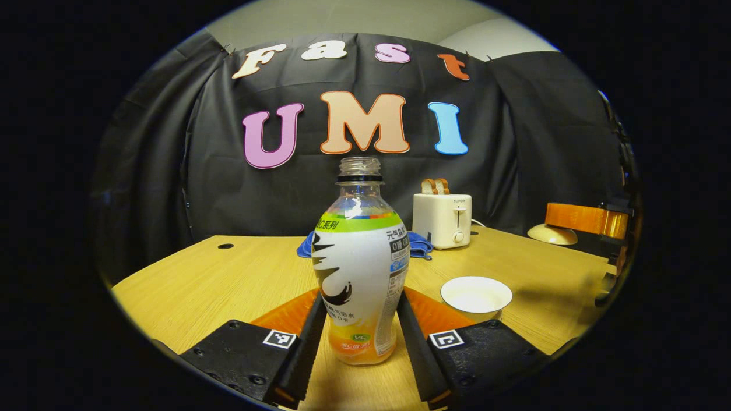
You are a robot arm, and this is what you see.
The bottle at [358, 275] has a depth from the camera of 9 centimeters.
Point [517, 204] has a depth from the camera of 67 centimeters.
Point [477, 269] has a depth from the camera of 29 centimeters.
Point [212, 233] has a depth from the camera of 57 centimeters.
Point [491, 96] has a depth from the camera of 69 centimeters.
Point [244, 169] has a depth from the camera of 62 centimeters.
